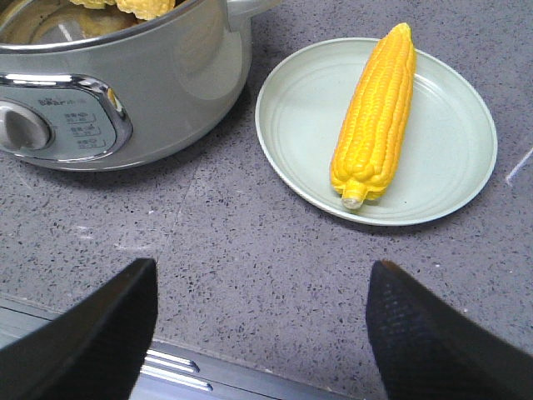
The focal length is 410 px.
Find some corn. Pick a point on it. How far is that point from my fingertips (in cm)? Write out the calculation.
Where the fingertips would meet: pixel (267, 290), depth ~ 12.0 cm
Corn: pixel (365, 158), depth ~ 29.6 cm
Forward = object depth - fingertip depth = 29.6 - 12.0 = 17.6 cm
Right of the fingertips ~ 7.0 cm
Down from the fingertips ~ -5.1 cm
Distance = sqrt(forward**2 + right**2 + down**2) = sqrt(17.6**2 + 7.0**2 + (-5.1)**2) = 19.6 cm
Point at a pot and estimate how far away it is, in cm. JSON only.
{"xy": [101, 95], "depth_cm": 24.8}
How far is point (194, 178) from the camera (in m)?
0.343
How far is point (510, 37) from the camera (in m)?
0.454
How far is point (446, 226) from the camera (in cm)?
32.8
